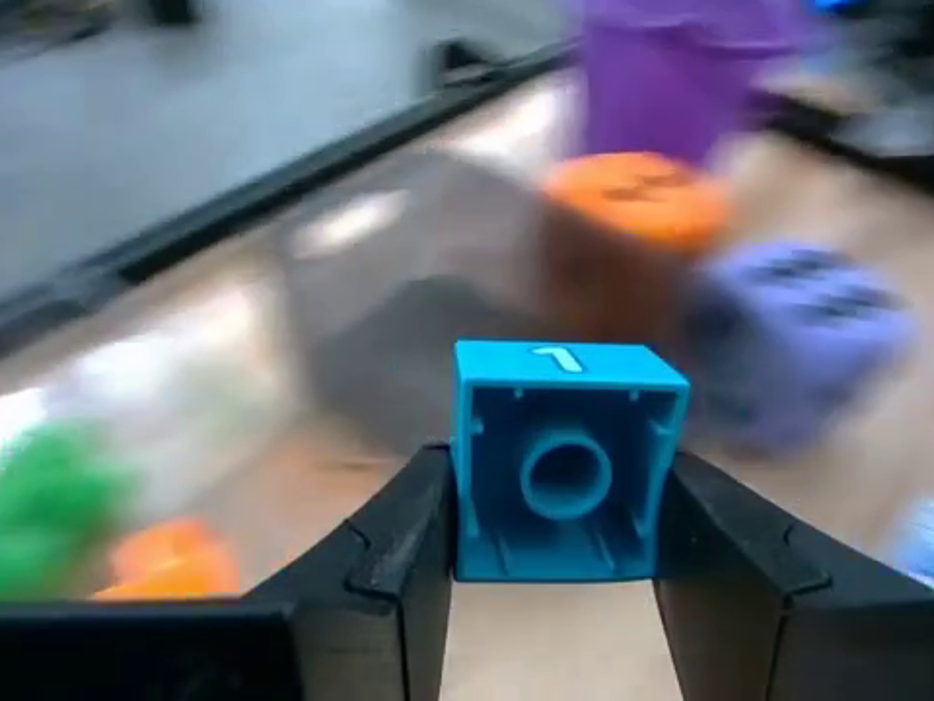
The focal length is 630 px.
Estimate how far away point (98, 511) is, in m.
0.229
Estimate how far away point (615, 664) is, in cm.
23.7
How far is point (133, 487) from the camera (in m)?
0.262
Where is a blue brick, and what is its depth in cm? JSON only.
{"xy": [569, 458], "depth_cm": 9.5}
